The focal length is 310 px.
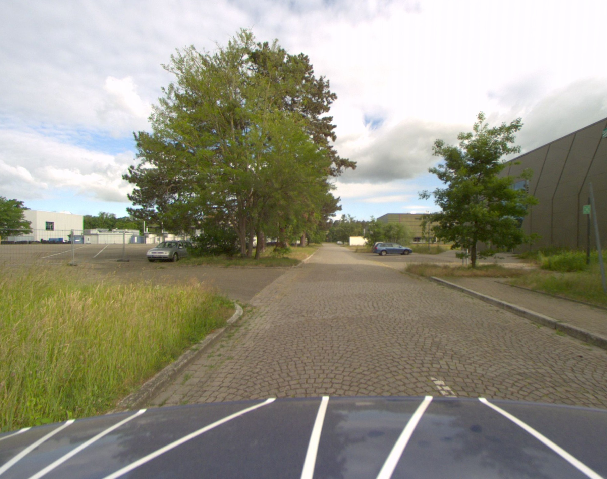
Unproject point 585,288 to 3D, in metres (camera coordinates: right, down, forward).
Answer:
(7.16, 1.26, 7.20)

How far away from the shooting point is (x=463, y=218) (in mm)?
13148

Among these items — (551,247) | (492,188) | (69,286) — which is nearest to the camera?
(69,286)

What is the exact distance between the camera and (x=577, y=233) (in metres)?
22.0

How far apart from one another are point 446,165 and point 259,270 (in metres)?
11.3

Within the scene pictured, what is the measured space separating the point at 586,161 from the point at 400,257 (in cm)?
1628

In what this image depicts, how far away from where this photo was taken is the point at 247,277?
13.7 m

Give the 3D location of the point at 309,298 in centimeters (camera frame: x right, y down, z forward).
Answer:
(20, 171, 871)

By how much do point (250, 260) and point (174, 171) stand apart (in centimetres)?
836

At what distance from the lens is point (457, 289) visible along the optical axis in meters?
9.72

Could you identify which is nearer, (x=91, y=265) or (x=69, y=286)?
(x=69, y=286)

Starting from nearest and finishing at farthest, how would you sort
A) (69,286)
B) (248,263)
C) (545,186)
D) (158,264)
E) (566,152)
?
(69,286), (248,263), (158,264), (566,152), (545,186)

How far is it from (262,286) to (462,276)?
319 inches

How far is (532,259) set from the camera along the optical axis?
2177 centimetres

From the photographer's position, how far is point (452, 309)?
734 centimetres

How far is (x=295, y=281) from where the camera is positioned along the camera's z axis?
12842mm

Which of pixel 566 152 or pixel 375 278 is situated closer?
pixel 375 278

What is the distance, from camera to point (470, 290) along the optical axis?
9.58 meters

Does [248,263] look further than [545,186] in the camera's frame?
No

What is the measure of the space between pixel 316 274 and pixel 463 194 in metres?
7.69

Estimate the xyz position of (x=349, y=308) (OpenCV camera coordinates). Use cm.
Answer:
(114, 169, 739)

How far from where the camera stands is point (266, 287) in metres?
11.3

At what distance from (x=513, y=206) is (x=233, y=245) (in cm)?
1642
